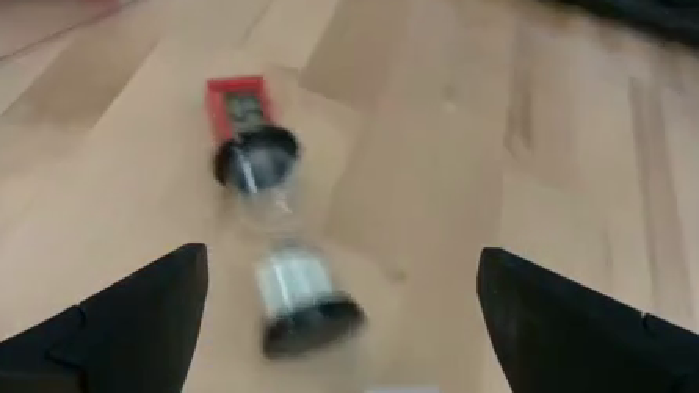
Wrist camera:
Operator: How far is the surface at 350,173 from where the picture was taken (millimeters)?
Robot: Maybe 299 mm.
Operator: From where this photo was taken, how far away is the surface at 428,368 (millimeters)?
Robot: It's 248 mm away.
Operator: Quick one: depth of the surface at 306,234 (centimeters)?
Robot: It's roughly 26.9 cm from the lens.
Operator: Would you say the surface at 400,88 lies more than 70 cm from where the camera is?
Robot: No.
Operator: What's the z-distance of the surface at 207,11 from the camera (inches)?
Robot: Its depth is about 13.5 in.
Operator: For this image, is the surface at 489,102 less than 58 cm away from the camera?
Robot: Yes.
